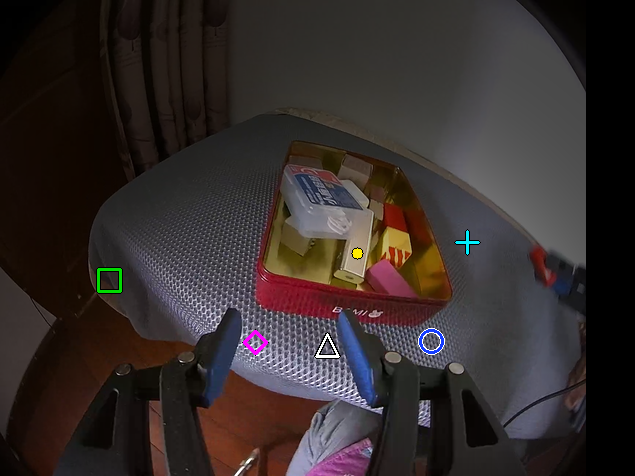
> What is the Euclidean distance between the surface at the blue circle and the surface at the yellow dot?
13.2 cm
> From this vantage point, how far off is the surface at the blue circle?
19.5 cm
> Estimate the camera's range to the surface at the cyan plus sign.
30.2 cm
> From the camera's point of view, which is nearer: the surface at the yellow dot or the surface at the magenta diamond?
the surface at the magenta diamond
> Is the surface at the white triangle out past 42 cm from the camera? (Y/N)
N
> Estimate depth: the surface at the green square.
34.2 cm
